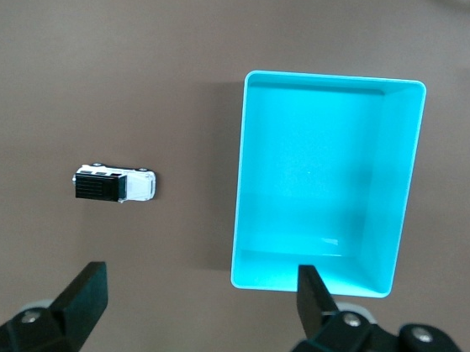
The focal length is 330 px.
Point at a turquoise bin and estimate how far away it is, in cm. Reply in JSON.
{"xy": [328, 148], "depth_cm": 54.7}
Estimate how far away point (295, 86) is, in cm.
52.7
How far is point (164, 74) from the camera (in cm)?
53.1
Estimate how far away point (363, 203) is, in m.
0.564
